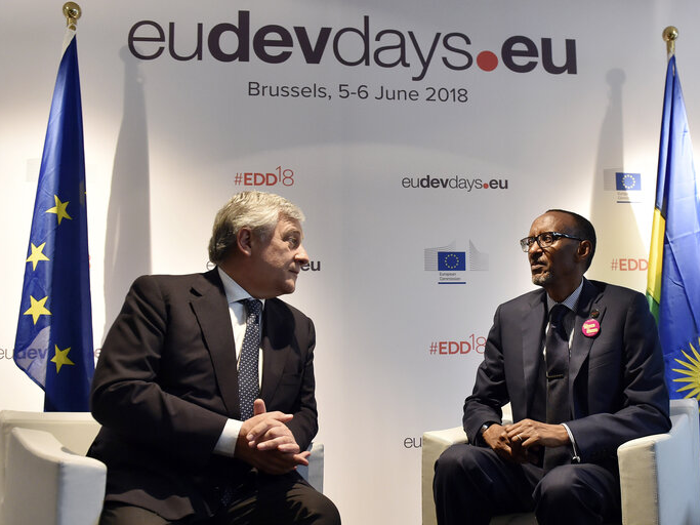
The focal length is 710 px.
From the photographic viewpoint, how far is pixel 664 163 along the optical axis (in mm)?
3982

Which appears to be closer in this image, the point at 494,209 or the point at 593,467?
the point at 593,467

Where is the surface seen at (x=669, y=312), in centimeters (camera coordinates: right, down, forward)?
(171, 27, 381)

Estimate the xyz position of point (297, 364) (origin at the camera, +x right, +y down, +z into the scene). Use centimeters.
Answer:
(-18, 36, 248)

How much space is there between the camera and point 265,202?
2533 mm

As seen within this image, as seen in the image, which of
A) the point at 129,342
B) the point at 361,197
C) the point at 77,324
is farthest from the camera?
the point at 361,197

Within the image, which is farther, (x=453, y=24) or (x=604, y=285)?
(x=453, y=24)

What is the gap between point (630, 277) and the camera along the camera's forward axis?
4.25 m

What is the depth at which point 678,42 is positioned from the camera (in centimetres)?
448

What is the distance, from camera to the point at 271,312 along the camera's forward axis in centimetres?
254

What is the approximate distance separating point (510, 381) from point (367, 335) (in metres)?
1.29

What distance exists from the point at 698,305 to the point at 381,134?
6.46 feet

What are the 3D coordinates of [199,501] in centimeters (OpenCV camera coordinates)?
(-45, 71, 212)

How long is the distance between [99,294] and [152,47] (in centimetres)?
143

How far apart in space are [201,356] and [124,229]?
189cm

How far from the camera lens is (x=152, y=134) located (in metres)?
4.00

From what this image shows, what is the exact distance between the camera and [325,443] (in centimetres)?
396

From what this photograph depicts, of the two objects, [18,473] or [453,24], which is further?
[453,24]

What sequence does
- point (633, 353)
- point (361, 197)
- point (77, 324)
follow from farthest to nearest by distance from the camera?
point (361, 197), point (77, 324), point (633, 353)

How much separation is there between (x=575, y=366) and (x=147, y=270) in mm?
2347

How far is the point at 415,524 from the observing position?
3984mm

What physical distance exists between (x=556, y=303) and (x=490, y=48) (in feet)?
6.55

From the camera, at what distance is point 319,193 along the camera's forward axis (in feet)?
13.4
